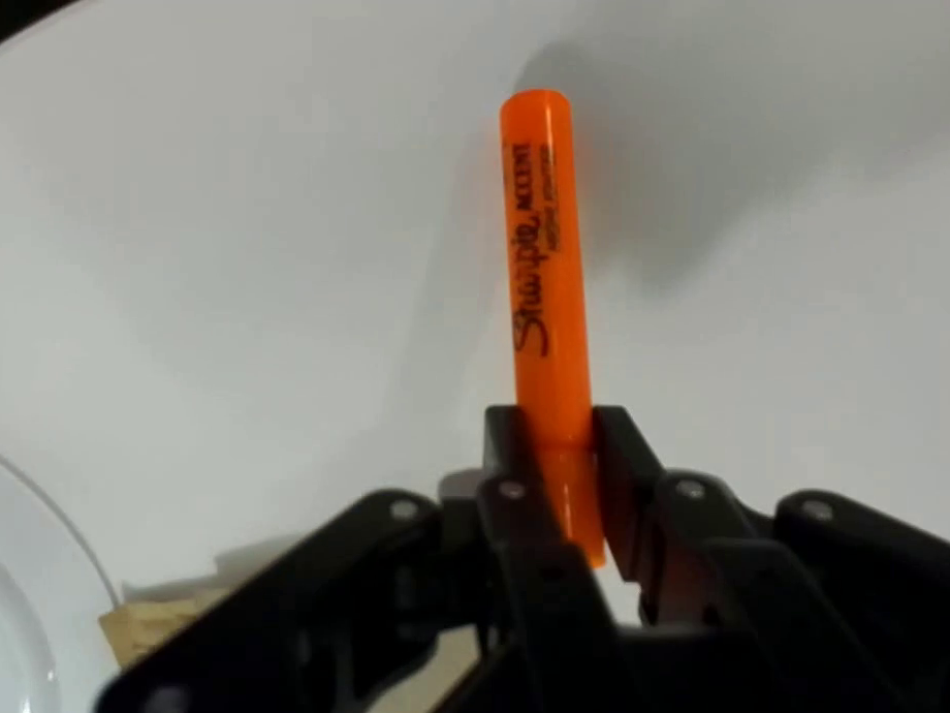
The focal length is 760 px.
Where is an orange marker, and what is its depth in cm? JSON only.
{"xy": [545, 258], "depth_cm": 16.9}
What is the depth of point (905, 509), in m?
0.217
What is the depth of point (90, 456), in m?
0.225
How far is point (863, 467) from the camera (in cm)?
21.5
